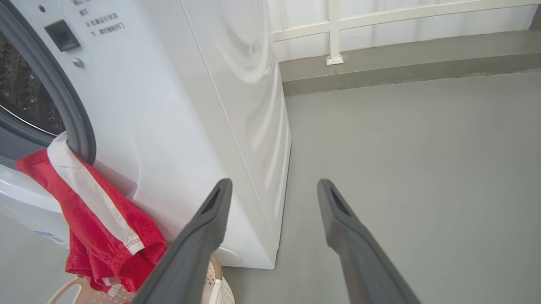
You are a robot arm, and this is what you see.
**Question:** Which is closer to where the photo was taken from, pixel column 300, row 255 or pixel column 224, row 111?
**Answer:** pixel column 224, row 111

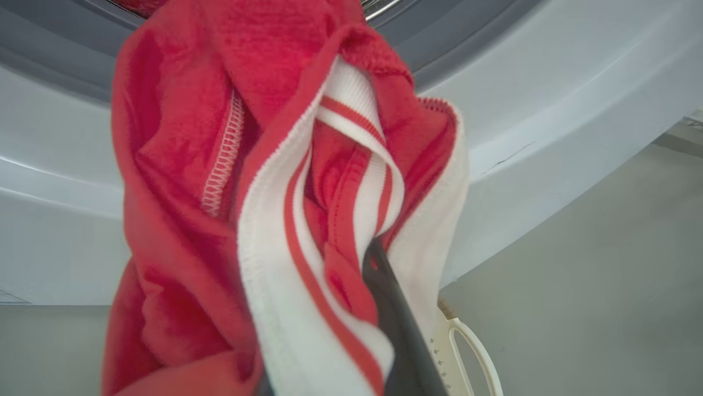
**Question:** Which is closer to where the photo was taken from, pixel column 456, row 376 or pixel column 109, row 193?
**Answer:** pixel column 109, row 193

